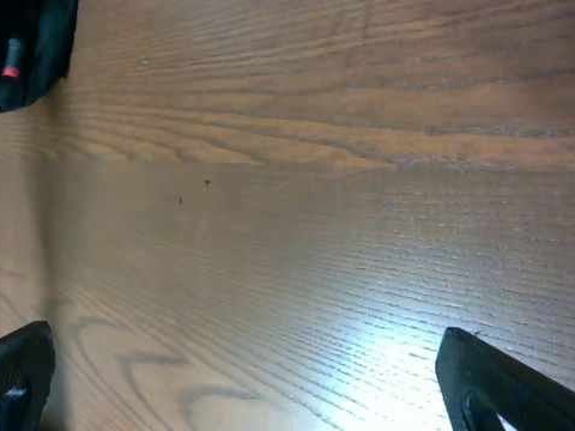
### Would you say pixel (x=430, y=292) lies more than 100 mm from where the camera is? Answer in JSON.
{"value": true}

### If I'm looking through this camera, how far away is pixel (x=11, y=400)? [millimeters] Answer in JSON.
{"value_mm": 75}

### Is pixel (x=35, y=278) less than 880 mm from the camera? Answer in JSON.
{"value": true}

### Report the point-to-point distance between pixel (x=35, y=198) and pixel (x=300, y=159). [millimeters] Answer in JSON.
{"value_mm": 456}

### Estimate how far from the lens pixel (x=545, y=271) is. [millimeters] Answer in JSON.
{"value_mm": 202}

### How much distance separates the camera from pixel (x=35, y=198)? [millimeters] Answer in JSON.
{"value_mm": 534}

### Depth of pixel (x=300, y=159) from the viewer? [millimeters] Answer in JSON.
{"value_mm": 281}

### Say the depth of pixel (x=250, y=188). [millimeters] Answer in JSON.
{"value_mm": 307}

